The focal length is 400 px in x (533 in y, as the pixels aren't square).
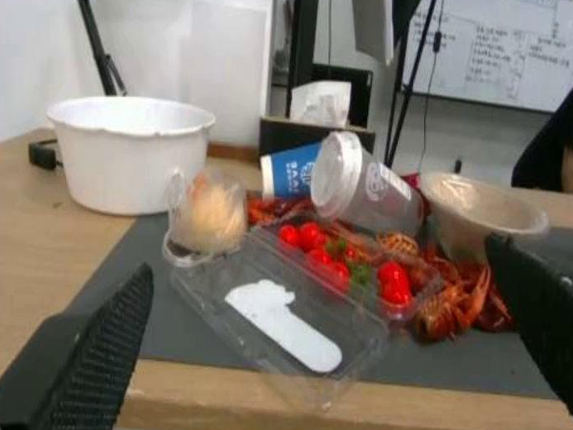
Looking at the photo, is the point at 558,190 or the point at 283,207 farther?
the point at 558,190

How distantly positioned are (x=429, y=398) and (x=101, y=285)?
29.7cm

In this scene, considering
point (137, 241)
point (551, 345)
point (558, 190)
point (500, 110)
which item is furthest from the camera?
point (500, 110)

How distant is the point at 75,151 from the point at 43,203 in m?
0.086

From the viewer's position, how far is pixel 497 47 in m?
2.589

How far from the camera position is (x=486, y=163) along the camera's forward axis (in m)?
3.058

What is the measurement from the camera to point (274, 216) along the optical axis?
54.5 cm

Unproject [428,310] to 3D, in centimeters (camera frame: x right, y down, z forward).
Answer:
(12.7, 6.4, 35.6)

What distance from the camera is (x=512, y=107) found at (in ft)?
8.899

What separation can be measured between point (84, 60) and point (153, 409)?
0.739 metres

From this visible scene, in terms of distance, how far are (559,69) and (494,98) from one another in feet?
1.423

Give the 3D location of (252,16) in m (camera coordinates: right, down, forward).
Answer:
(-0.064, -0.283, 0.773)

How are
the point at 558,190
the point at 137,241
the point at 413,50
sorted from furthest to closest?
the point at 413,50 → the point at 558,190 → the point at 137,241

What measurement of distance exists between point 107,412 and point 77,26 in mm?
888

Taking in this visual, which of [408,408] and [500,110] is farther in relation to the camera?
[500,110]

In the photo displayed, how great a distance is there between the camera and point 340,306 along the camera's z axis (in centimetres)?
35.8

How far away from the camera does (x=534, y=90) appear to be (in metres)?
2.680

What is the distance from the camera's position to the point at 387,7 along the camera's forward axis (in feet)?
4.136

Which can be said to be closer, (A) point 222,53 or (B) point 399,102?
(A) point 222,53

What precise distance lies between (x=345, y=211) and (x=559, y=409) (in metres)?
0.257

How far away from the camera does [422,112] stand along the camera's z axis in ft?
9.683

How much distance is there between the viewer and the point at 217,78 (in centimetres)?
81.1

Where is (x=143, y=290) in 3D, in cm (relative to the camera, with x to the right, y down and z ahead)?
(-3.9, 1.6, 10.8)
